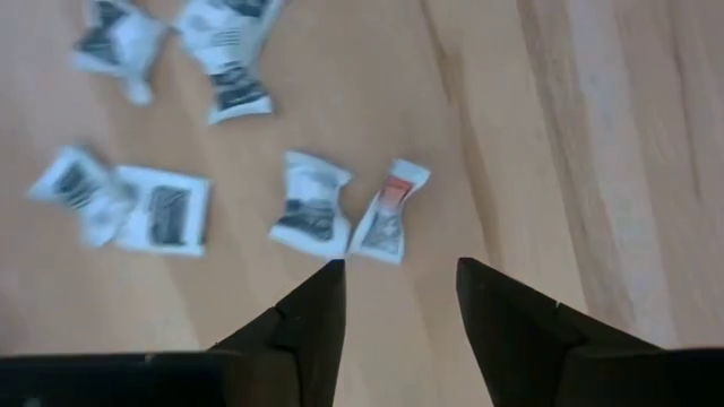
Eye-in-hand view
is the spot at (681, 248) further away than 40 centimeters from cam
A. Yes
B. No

B

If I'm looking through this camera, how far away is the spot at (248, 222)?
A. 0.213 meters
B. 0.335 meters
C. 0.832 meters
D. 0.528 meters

A

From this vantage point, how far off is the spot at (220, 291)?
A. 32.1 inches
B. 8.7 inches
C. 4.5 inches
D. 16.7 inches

B

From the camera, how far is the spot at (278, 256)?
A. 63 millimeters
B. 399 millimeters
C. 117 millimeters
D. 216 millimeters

D

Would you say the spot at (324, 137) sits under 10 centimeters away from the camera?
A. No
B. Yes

A

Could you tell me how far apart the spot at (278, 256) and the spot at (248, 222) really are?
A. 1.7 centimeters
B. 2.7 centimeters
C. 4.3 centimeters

B

